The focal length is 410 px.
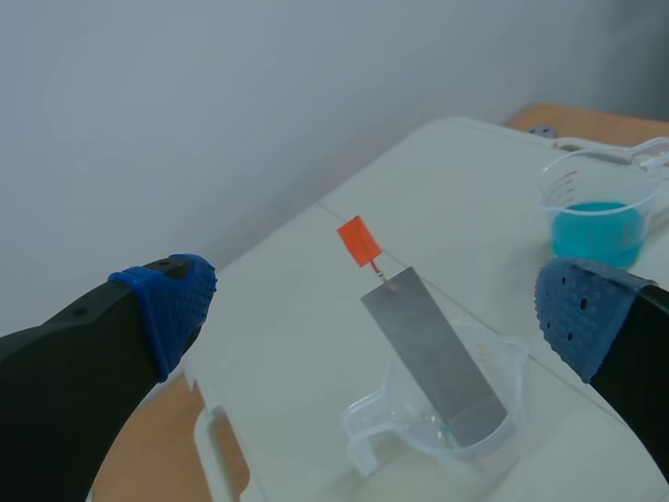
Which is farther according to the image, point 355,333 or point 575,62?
point 575,62

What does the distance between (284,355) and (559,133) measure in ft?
2.814

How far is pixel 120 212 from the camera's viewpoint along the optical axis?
0.647 m

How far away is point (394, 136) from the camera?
2.821 feet

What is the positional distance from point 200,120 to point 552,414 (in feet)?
2.018

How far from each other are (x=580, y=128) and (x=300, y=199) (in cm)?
66.7

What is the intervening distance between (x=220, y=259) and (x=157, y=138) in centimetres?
24.1

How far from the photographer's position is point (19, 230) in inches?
23.08

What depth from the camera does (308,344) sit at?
0.455m

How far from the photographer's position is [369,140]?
83.0 centimetres

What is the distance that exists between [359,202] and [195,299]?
518mm

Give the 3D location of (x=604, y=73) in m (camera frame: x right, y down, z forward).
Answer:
(0.750, -0.523, 1.144)

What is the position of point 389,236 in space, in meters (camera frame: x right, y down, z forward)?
(0.066, -0.029, 0.533)

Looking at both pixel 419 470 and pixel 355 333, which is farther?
pixel 355 333

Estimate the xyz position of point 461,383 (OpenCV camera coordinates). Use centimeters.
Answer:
(9.1, 9.2, 30.4)

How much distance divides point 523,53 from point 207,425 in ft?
3.306

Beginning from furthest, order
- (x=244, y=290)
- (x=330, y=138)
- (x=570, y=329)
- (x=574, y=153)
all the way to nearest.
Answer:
(x=330, y=138)
(x=244, y=290)
(x=574, y=153)
(x=570, y=329)

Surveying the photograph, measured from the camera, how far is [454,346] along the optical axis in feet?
0.993

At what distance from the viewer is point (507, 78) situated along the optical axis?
95.6 cm

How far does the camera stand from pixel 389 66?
78.3 centimetres

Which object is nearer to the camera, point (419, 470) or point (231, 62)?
point (419, 470)

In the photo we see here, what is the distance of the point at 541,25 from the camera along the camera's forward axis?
943mm

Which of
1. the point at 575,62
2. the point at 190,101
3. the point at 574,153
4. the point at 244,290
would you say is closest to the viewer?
the point at 574,153
